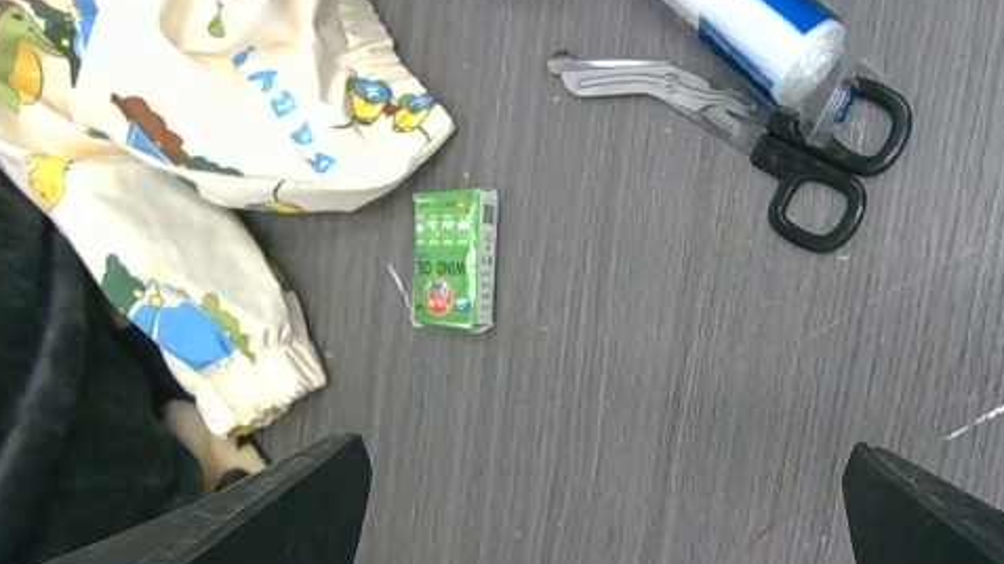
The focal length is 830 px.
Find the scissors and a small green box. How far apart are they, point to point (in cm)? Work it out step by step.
Scissors: pixel (767, 131), depth: about 30.5 cm
Small green box: pixel (453, 219), depth: about 34.8 cm
Gap in the image plane: about 12.7 cm
Depth gap = 34.8 - 30.5 = 4.3 cm
Total distance = sqrt(gap in the image plane^2 + depth gap^2) = sqrt(12.7^2 + 4.3^2) = 13.4 cm
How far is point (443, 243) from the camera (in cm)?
35.0
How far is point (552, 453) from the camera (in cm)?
35.7
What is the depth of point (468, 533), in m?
0.379
